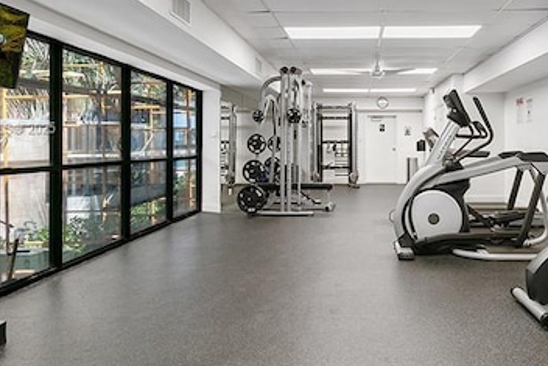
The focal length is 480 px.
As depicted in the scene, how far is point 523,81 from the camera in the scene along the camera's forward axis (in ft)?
23.2

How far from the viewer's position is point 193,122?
26.2ft

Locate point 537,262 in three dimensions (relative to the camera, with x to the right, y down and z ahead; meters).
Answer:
(1.72, 0.52, 2.99)

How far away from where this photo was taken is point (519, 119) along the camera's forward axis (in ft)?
25.3

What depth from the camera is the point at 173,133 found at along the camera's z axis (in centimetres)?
725

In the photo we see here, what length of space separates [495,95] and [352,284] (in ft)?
20.7

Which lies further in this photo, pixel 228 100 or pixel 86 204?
pixel 228 100

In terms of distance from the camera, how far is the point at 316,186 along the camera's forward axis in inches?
332

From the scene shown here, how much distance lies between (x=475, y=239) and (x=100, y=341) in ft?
11.2

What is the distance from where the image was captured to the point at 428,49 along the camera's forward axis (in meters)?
6.47

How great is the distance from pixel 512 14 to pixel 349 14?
176 cm

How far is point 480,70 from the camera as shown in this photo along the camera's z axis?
24.6ft

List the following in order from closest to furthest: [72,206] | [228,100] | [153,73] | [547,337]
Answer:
[547,337], [72,206], [153,73], [228,100]

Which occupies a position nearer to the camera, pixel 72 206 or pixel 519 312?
pixel 519 312

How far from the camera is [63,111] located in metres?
4.75

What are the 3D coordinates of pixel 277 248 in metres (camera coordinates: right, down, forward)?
(0.07, 0.69, 5.41)

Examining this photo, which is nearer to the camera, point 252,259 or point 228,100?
point 252,259

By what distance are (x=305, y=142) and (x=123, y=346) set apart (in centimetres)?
803

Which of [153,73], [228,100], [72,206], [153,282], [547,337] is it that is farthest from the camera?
[228,100]

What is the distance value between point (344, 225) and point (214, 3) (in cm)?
349

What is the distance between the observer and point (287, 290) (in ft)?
12.8

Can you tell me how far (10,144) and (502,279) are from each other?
4.23 meters

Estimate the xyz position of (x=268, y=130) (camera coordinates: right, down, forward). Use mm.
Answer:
(-80, -1234, 11093)
